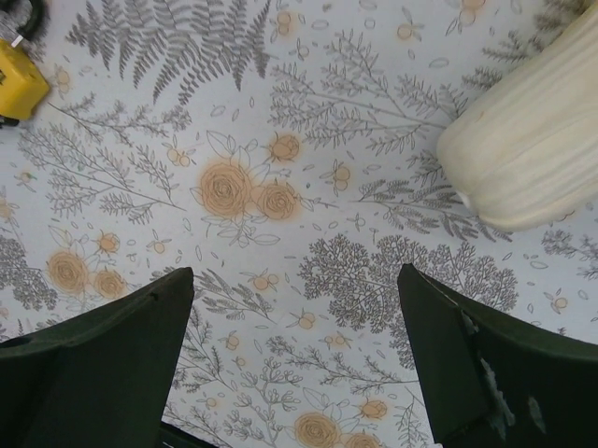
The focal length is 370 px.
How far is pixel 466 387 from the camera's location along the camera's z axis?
0.089 metres

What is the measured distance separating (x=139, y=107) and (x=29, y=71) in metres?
0.083

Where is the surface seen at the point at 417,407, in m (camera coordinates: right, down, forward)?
(0.094, 0.144, 0.291)

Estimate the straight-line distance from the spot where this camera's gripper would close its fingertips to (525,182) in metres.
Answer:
0.118

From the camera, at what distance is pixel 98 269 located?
1.041 feet

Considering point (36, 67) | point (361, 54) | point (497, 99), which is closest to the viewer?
point (497, 99)

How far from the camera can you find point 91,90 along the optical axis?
0.278 metres

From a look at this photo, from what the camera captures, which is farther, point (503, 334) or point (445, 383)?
point (445, 383)

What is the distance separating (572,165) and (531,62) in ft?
0.181

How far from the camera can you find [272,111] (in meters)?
0.256

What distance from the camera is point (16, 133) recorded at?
0.300 m

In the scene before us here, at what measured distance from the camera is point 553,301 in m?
0.251

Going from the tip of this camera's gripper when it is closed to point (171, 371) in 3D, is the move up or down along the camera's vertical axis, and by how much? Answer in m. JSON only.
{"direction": "down", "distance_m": 0.030}

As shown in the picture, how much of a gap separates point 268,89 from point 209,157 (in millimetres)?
66

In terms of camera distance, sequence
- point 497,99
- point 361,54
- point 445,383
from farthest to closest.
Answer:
point 361,54 → point 497,99 → point 445,383

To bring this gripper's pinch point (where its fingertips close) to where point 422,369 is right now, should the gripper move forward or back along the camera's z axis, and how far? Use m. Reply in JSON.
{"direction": "back", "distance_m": 0.027}

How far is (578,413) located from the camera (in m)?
0.056

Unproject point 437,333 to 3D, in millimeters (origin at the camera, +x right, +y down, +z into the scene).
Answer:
(41, 31, 108)

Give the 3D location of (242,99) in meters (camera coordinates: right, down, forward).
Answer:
(-0.040, -0.091, 0.258)

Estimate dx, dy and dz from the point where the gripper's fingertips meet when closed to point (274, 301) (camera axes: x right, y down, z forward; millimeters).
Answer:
(-19, 39, 143)

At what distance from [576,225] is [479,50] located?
129mm

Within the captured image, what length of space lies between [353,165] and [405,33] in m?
0.089

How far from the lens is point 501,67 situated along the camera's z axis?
0.733 feet

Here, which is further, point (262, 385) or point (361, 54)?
point (262, 385)

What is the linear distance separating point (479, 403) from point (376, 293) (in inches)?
7.57

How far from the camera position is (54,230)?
31.6 cm

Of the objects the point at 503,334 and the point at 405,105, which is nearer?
the point at 503,334
